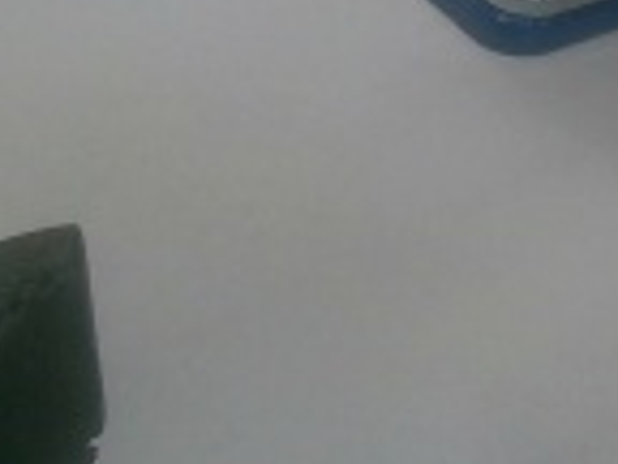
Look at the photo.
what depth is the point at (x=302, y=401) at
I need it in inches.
7.0 inches

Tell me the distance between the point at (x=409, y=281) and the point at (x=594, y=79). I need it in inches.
3.6 inches

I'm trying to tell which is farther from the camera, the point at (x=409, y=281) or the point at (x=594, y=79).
The point at (x=594, y=79)

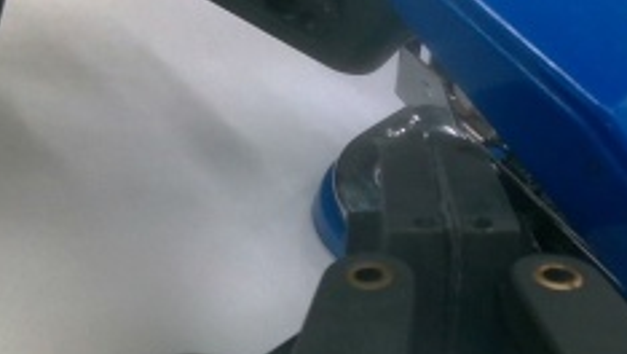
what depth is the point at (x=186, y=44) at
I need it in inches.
6.8 inches

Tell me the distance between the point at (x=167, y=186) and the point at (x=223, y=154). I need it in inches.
0.6 inches

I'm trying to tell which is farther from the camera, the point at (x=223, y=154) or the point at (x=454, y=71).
The point at (x=223, y=154)

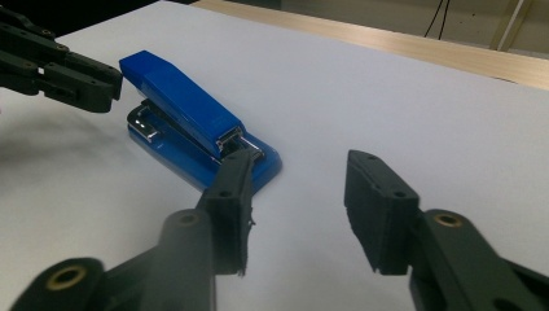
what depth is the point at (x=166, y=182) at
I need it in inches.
7.4 inches

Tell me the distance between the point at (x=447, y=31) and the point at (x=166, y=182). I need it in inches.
55.0 inches

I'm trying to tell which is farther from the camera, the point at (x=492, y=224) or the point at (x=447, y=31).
The point at (x=447, y=31)

